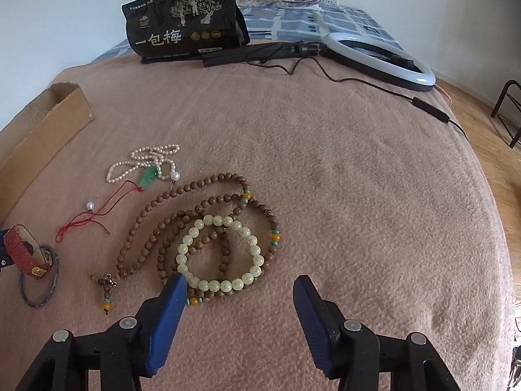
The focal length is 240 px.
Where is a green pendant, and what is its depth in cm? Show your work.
Position in the image: (149, 173)
Endpoints: (138, 185), (156, 167)
Size in the image = sqrt((156 - 138)^2 + (185 - 167)^2) = 25 px
Physical size: about 2.5 cm
Distance = focal length * physical size / size in the image = 240 * 2.5 / 25 = 24.0 cm
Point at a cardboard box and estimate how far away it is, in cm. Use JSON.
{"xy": [41, 140], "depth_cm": 24.2}
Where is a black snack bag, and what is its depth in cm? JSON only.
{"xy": [182, 24], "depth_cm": 32.3}
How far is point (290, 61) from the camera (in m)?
0.347
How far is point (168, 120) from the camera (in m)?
0.276
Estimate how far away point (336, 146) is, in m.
0.225
